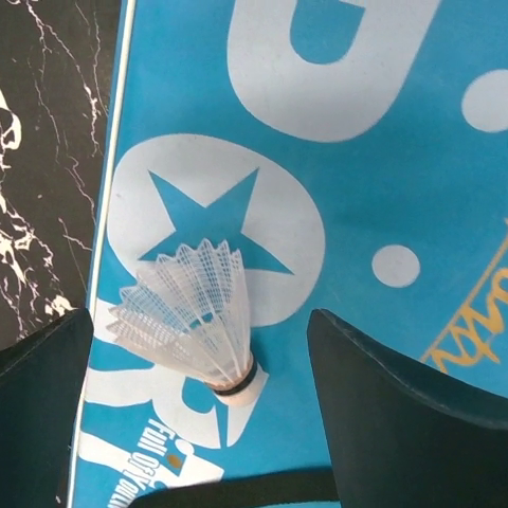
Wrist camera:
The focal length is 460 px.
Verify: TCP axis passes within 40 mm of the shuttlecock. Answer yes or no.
No.
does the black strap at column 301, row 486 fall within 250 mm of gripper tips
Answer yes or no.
Yes.
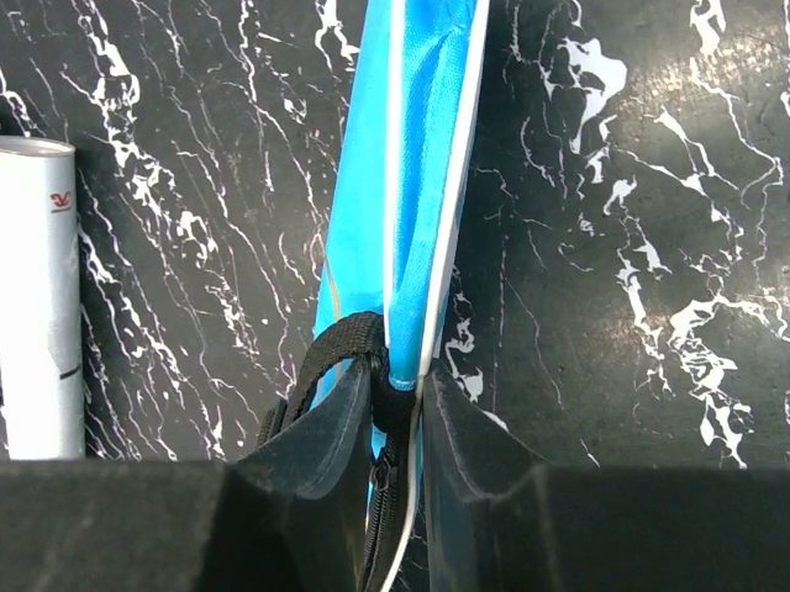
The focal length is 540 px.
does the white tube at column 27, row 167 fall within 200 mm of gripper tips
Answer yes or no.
No.
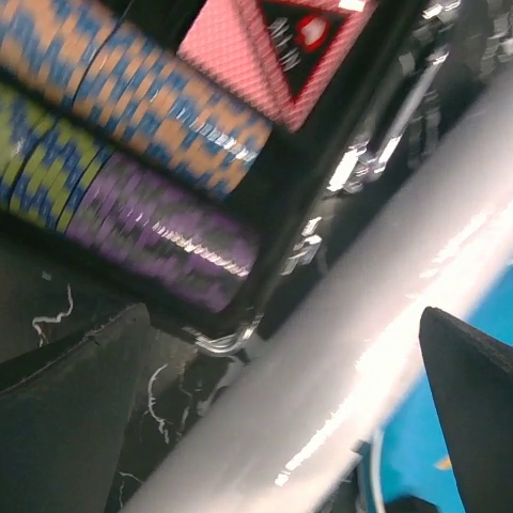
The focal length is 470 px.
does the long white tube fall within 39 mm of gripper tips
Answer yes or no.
No.
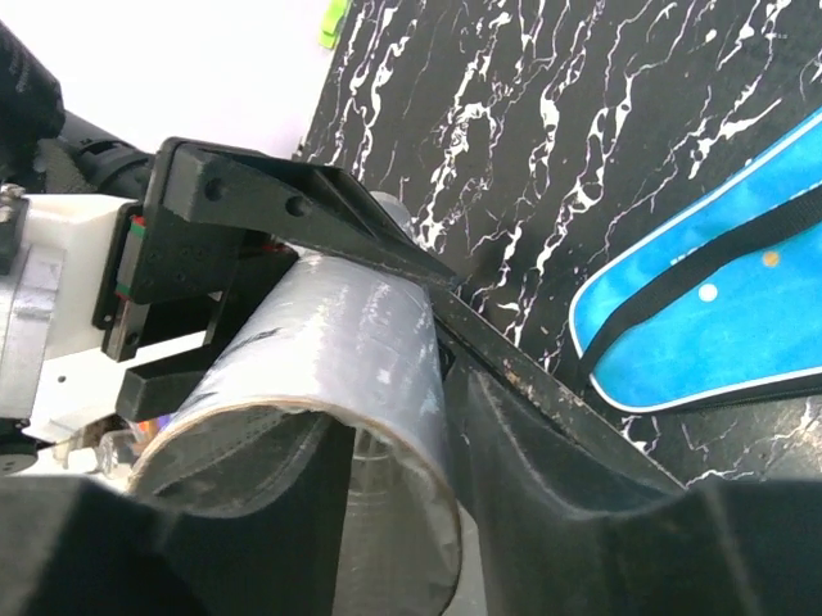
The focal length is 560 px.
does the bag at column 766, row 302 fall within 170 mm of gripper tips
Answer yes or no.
No.
